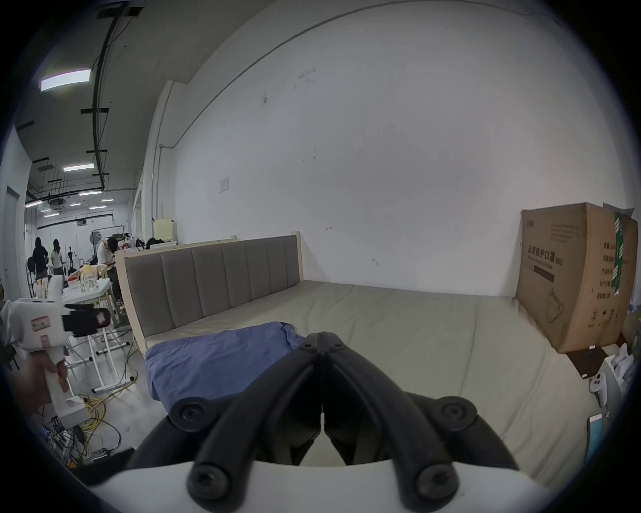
Is the shirt at (221,361) less than 9.1 inches out from the lens? Answer yes or no. Answer: No.
Is the spot at pixel (302,160) less than 90 inches out from the lens? Answer yes or no. Answer: Yes.
Is the spot at pixel (171,281) less than 70 inches out from the lens? Answer yes or no. Answer: Yes.
Is the spot at pixel (331,172) less than 120 inches out from the lens? Answer yes or no. Answer: Yes.
Is the spot at pixel (243,264) less than 100 inches out from the lens? Answer yes or no. Answer: Yes.
